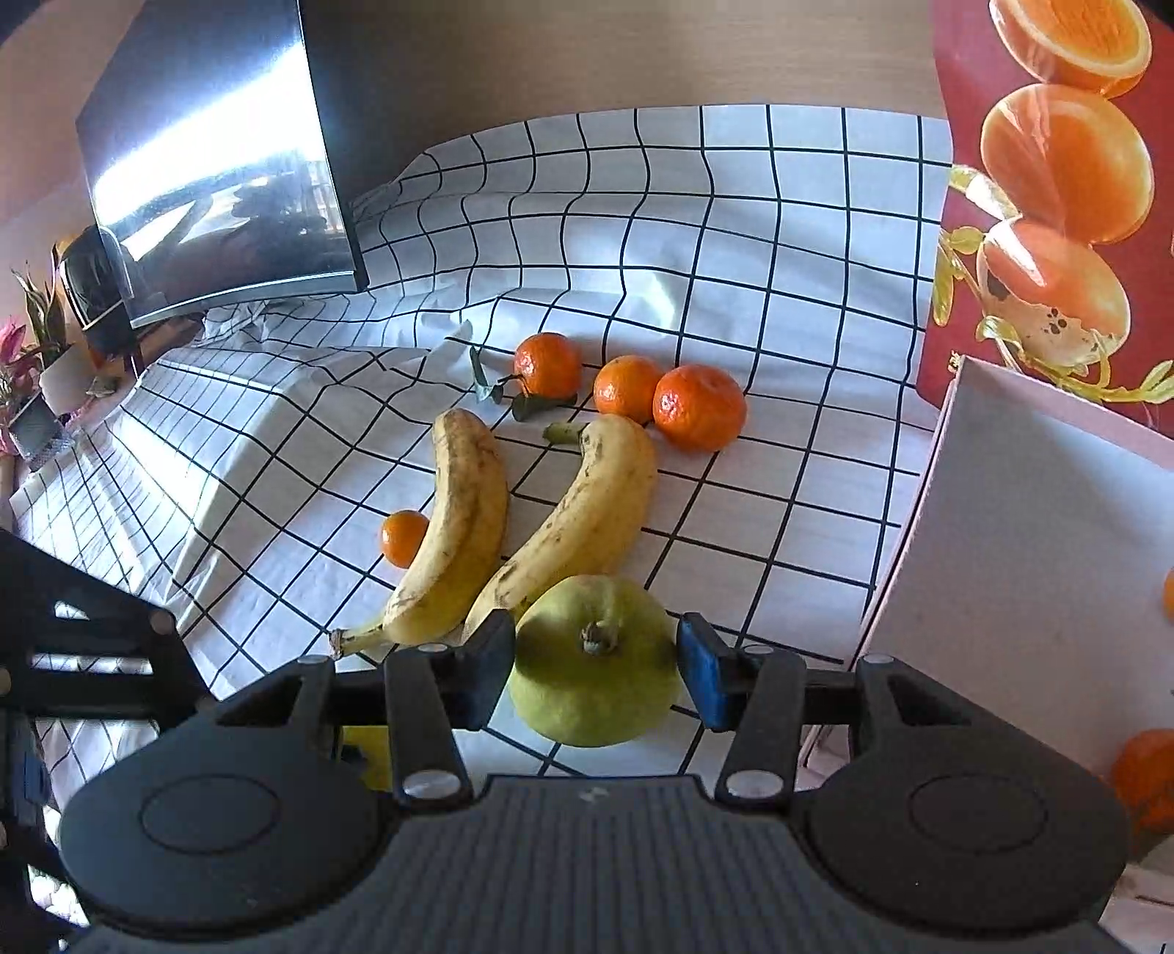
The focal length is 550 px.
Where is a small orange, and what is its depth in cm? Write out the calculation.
Pixel: (698, 405)
Endpoints: (653, 403), (747, 412)
Span in the image = √((747 − 653)² + (412 − 403)²) = 94 px
Actual span ≈ 4.9 cm
Depth = focal length × actual span ÷ span in the image = 550 × 4.9 ÷ 94 = 28.7 cm
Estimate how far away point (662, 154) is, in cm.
32.5
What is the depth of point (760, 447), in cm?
28.6
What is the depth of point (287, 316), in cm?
53.7
